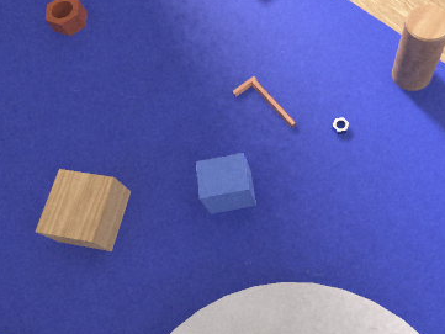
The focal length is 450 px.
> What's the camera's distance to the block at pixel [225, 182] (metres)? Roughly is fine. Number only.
0.26
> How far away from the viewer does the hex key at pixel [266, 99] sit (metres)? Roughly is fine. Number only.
0.31
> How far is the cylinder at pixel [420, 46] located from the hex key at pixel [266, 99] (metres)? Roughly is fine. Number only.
0.10
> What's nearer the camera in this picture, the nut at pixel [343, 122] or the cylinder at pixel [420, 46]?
cylinder
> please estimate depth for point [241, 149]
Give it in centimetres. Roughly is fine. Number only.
30
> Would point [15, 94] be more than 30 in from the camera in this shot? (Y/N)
N.
